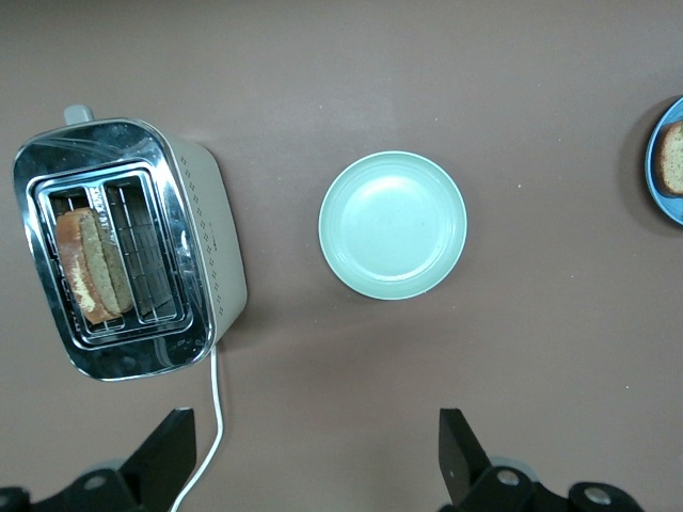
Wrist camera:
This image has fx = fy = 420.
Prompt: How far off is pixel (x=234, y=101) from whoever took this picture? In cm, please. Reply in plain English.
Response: 54.7 cm from the camera.

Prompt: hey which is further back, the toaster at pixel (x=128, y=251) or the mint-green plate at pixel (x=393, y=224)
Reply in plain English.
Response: My answer is the mint-green plate.

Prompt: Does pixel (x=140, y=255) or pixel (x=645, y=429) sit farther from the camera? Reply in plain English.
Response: Pixel (x=645, y=429), I'd say.

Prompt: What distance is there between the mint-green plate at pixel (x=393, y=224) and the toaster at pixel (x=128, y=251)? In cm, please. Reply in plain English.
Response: Around 32.6 cm, point to point.

